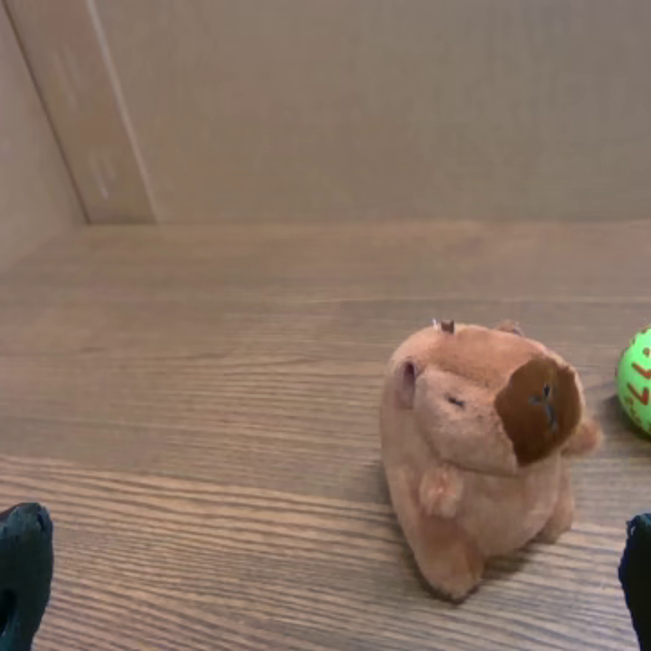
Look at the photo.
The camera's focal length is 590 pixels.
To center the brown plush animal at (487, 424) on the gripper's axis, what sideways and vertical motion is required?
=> Right 5.3 cm / down 5.2 cm
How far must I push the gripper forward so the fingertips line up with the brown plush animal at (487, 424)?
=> Approximately 10.3 cm
